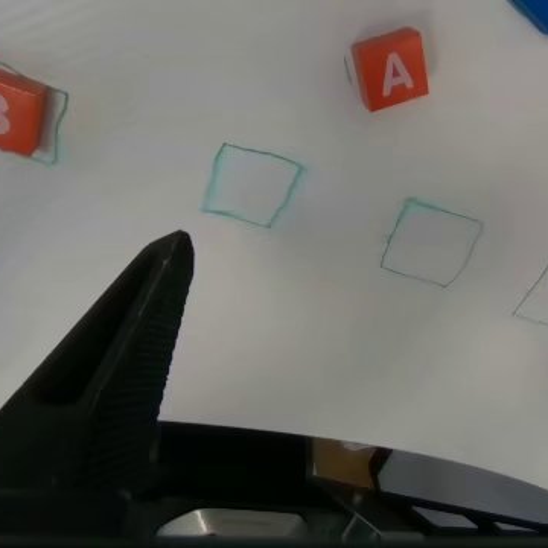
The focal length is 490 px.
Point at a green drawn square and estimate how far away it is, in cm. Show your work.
Location: (210, 200)
Opposite edges: (212, 176), (292, 196)
Apparent size = sqrt((292 - 212)^2 + (196 - 176)^2) = 82 px
Real size: about 4.3 cm
Depth = focal length * real size / apparent size = 490 * 4.3 / 82 = 25.7 cm
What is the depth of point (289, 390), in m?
0.353
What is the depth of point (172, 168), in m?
0.245
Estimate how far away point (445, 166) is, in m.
0.277
